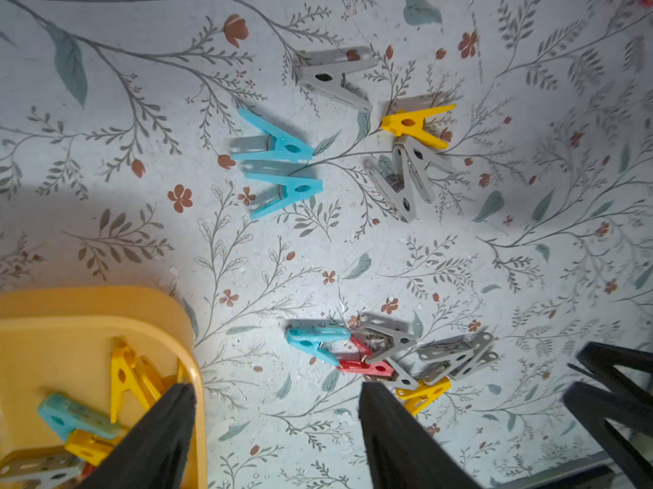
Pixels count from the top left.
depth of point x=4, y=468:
165 mm.
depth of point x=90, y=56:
143 mm.
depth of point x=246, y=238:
202 mm.
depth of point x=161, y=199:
174 mm.
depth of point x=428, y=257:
270 mm.
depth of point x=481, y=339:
314 mm.
